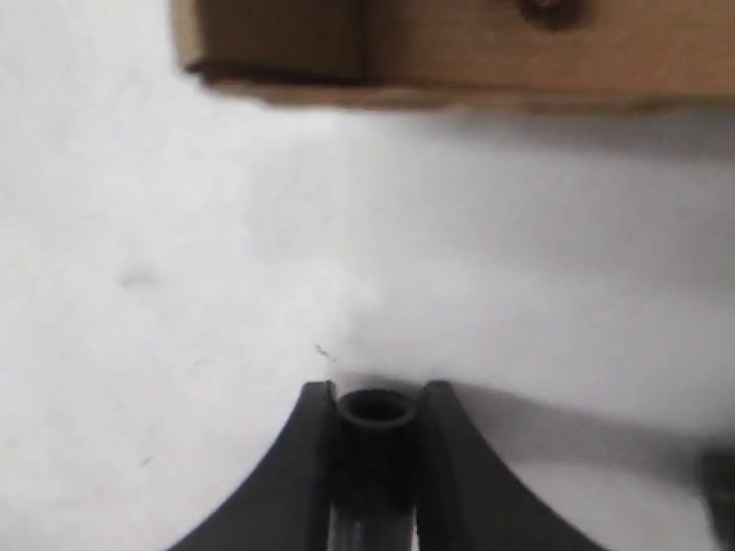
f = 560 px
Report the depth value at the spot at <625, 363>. Roughly 106 millimeters.
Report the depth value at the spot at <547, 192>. Roughly 103 millimeters.
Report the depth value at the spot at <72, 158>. Roughly 129 millimeters.
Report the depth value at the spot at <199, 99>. Roughly 117 millimeters.
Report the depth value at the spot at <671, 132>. Roughly 95 millimeters.
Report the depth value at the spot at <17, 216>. Roughly 138 millimeters.
